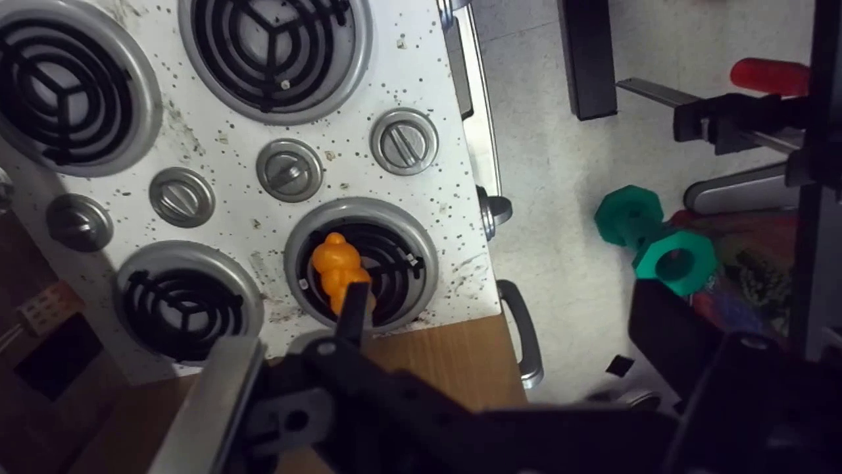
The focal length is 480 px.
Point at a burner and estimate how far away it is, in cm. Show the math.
Position in the image: (276, 50)
Endpoints: (192, 62), (366, 62)
Size in the image = 366 − 192 = 174 px
Real size ≈ 12.6 cm
Distance from the camera = focal length × real size ÷ size in the image = 480 × 12.6 ÷ 174 = 34.8 cm
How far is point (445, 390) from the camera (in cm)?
38.1
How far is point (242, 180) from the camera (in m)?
0.39
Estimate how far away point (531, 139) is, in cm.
97.6
